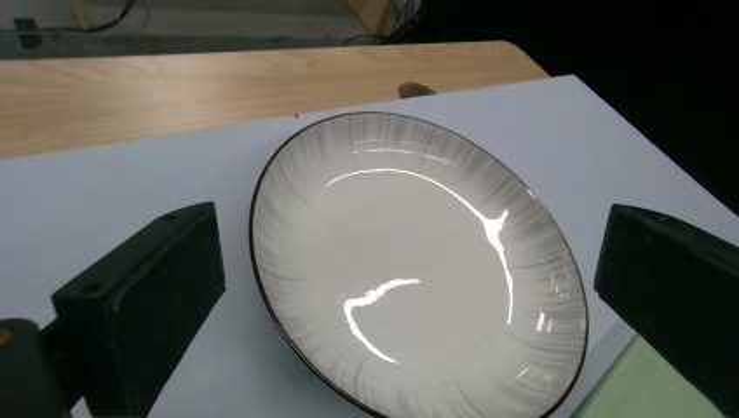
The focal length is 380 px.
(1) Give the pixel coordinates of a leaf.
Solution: I can't answer that: there isn't a leaf in the photo.
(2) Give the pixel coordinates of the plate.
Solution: (419,262)
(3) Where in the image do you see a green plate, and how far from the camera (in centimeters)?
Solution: I can't answer that: there isn't a green plate in the photo.
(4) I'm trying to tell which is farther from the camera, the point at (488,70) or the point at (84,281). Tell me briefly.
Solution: I think the point at (488,70).
